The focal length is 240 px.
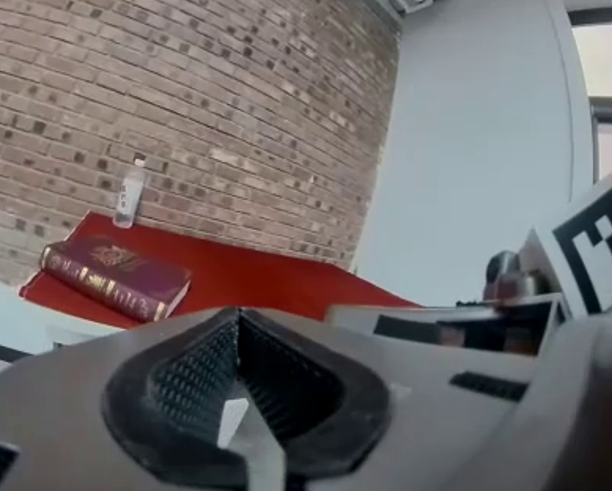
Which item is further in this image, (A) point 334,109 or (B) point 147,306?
(A) point 334,109

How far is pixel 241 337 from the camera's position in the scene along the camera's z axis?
10.8 cm

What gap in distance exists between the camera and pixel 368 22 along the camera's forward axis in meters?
1.174

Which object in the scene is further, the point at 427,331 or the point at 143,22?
the point at 143,22

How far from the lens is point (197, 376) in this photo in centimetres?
7.9

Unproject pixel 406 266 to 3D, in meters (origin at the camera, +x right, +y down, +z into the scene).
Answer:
(0.562, 0.128, 1.378)

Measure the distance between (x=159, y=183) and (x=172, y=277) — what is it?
55.1 cm

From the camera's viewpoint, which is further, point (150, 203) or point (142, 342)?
point (150, 203)

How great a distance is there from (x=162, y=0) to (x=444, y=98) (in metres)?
1.580

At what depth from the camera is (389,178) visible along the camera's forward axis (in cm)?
148.6

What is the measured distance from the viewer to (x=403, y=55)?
4.645 feet

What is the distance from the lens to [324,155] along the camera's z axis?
3.921ft

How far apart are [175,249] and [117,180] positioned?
0.348m

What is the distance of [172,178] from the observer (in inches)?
29.53

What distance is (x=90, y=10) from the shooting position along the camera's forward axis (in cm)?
32.8

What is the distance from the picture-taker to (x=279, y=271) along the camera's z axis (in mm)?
871

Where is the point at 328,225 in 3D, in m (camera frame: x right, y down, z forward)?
(0.124, -0.107, 1.360)

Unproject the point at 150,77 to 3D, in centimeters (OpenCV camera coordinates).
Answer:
(-52.2, -58.3, 57.1)

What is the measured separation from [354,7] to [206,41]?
1081mm

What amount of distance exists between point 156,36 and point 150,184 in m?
0.575

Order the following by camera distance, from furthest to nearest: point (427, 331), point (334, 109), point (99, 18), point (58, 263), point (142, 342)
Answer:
point (334, 109) → point (99, 18) → point (58, 263) → point (427, 331) → point (142, 342)

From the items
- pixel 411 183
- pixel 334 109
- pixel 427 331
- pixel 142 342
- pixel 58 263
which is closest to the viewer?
pixel 142 342

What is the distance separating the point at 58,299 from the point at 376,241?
1.504m
